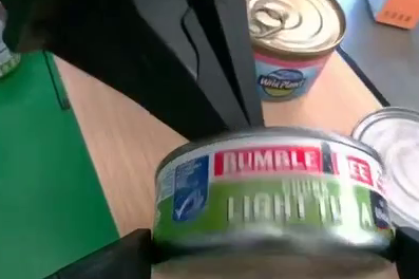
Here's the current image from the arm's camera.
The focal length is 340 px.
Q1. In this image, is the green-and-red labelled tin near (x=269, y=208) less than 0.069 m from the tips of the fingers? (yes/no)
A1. yes

